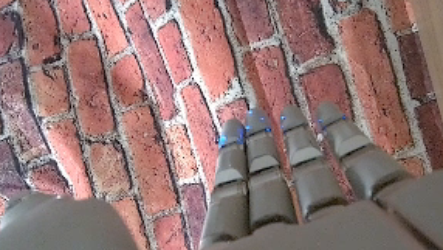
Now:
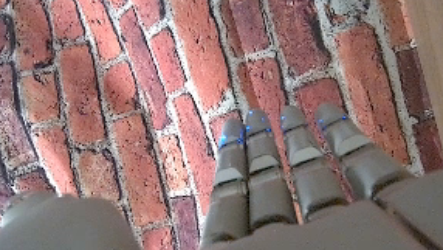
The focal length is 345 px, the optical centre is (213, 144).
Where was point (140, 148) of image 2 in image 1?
[149, 138]
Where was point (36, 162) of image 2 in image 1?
[48, 155]
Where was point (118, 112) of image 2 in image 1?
[126, 104]
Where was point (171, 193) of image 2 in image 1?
[180, 181]
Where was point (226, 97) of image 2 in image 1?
[233, 85]
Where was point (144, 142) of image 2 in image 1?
[153, 132]
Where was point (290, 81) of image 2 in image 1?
[295, 68]
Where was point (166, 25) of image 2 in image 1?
[172, 17]
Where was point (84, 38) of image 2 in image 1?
[90, 32]
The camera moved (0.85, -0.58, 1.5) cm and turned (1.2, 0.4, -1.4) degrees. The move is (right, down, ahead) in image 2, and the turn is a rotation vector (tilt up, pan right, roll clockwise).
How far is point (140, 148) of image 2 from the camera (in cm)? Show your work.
In image 1: (149, 138)
Lens distortion: small
With the camera's turn undone = (149, 138) rotated by (-1.2, -0.4, 1.4) degrees = (147, 144)
Disparity in x = 147 - 140 = 7 px, too small to triangulate
Estimated depth ≈ 59.9 cm
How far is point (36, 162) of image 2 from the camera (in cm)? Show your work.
In image 1: (48, 155)
Lens distortion: small
With the camera's turn undone = (48, 155) rotated by (-1.2, -0.4, 1.4) degrees = (45, 158)
Disparity in x = 45 - 36 = 9 px, too small to triangulate
Estimated depth ≈ 61.2 cm
